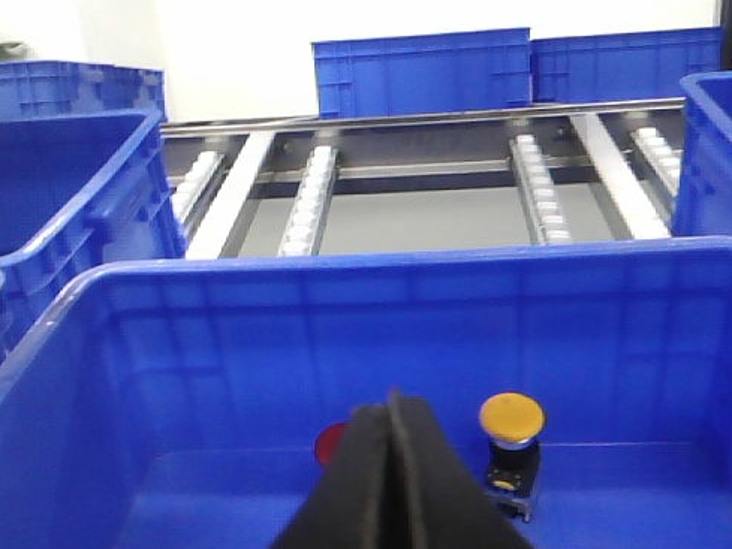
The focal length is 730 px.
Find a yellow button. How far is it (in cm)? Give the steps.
Pixel: (511, 416)
Endpoints: (479, 418), (544, 418)
Apparent size = 544 - 479 = 65 px
Actual size ≈ 3.8 cm
Depth = focal length × actual size / apparent size = 730 × 3.8 / 65 = 42.7 cm
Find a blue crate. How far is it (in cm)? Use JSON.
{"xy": [39, 199], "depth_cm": 80.4}
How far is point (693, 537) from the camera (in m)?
0.45
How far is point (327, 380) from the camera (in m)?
0.50
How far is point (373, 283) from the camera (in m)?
0.46
